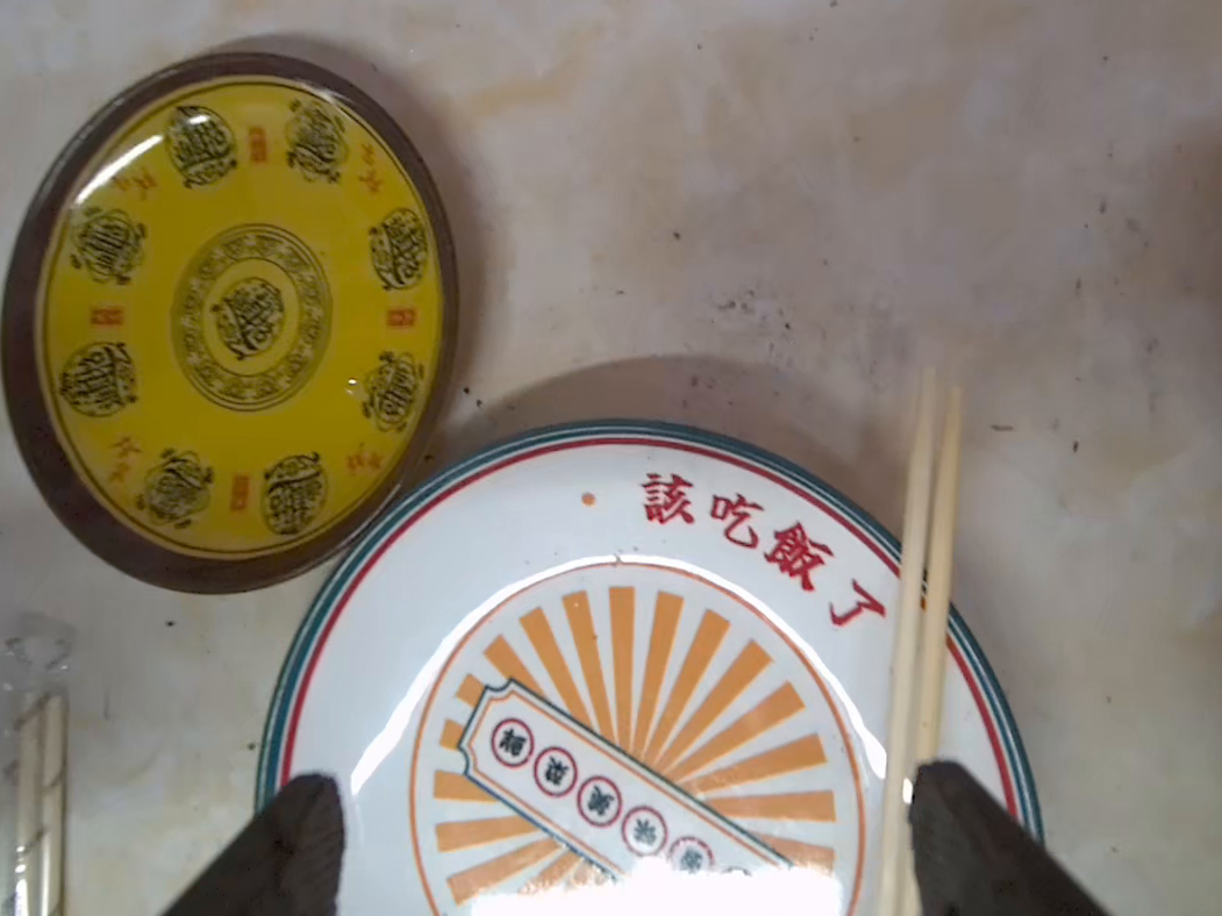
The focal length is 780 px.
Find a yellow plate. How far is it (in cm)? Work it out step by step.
Pixel: (226, 334)
Edge pixels: (227, 54), (227, 591)
Size in the image = 591 - 54 = 537 px
Physical size ~ 15.9 cm
Distance from the camera = focal length * physical size / size in the image = 780 * 15.9 / 537 = 23.1 cm
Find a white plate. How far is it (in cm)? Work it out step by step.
Pixel: (581, 687)
Edge pixels: (262, 762), (884, 762)
Size in the image = 884 - 262 = 622 px
Physical size ~ 17.3 cm
Distance from the camera = focal length * physical size / size in the image = 780 * 17.3 / 622 = 21.7 cm
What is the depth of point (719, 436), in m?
0.208
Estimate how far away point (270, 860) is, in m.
0.083
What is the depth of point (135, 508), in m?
0.250
